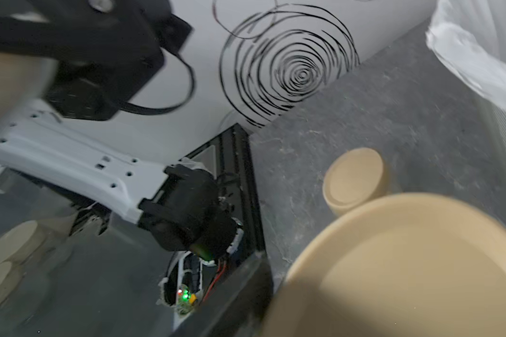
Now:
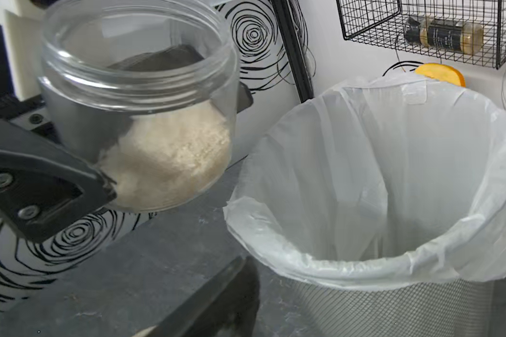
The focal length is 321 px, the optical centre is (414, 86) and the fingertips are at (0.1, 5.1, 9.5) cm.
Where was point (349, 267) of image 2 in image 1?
out of view
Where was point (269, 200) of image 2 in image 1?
[473, 33]
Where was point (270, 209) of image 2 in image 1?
[477, 41]
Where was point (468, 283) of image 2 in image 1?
out of view
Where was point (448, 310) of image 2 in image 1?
out of view
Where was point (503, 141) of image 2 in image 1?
out of view
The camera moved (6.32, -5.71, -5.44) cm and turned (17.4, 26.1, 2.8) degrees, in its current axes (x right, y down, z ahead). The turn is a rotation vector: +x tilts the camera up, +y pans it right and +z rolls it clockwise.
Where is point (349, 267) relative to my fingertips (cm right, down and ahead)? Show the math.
In image 1: out of view, so can't triangulate
Depth by eye ≈ 20.5 cm
Right of the camera ≈ -4.1 cm
Down from the camera ≈ 10.8 cm
From the fingertips = (right, down, depth) − fingertips = (-4.1, 10.8, 20.5) − (0.1, 5.1, 9.5) = (-4.2, 5.7, 11.0) cm
If I closed now, would that point be between the fingertips? no
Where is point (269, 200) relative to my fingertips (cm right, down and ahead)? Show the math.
In image 1: (473, 33)
Lens distortion: small, but non-square pixels can throw off triangulation
Depth by eye ≈ 30.3 cm
Right of the camera ≈ -13.7 cm
Down from the camera ≈ 10.0 cm
From the fingertips = (right, down, depth) − fingertips = (-13.7, 10.0, 30.3) − (0.1, 5.1, 9.5) = (-13.8, 4.9, 20.8) cm
If I closed now, would that point be between the fingertips? no
